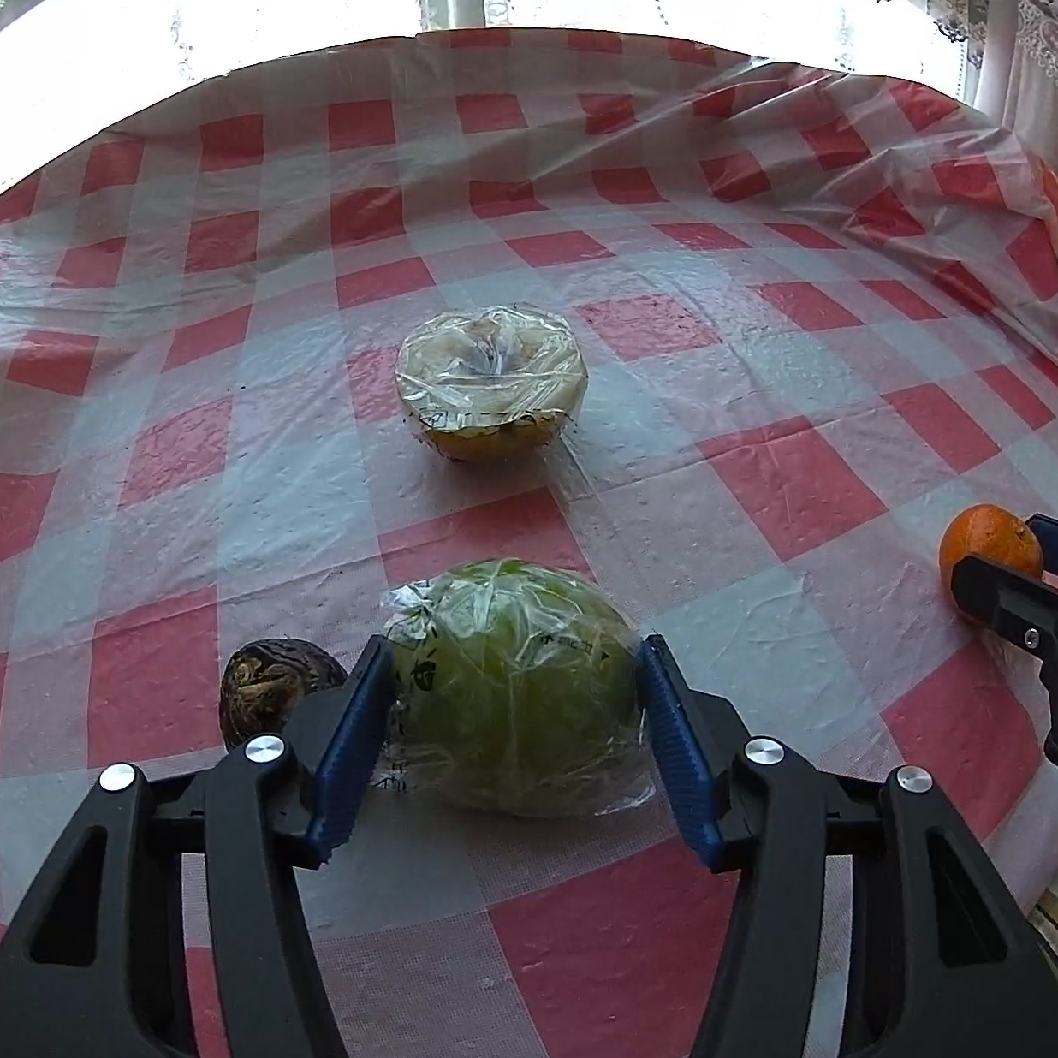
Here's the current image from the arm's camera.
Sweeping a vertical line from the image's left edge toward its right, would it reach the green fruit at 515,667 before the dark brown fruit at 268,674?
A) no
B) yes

A

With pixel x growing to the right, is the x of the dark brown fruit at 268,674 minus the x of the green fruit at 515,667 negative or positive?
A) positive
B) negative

B

